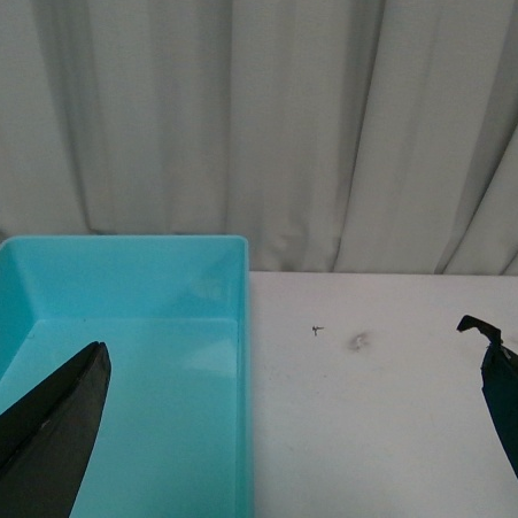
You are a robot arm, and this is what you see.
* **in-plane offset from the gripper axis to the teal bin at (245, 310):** left: 9 mm, down: 162 mm
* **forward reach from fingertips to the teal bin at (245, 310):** 223 mm
